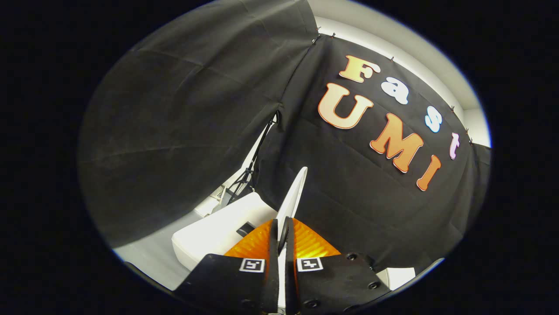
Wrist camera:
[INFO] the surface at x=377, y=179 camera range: 33 in.
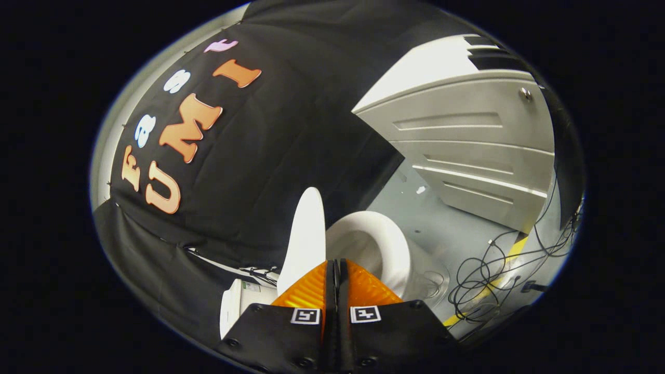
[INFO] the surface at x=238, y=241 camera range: 38 in.
